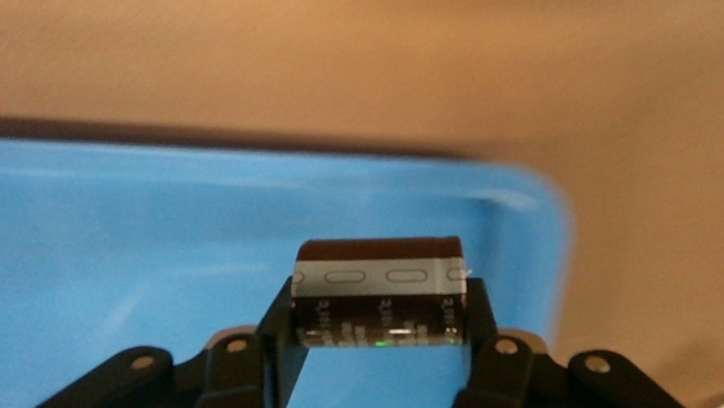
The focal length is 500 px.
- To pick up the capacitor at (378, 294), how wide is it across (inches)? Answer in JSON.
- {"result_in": 1.1}
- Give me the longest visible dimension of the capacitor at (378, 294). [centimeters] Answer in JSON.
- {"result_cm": 4.6}
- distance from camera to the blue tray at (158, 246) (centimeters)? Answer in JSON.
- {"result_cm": 23.6}
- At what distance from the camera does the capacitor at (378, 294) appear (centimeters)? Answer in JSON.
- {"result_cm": 13.1}
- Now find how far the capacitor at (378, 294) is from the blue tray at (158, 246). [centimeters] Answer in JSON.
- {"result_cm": 15.5}
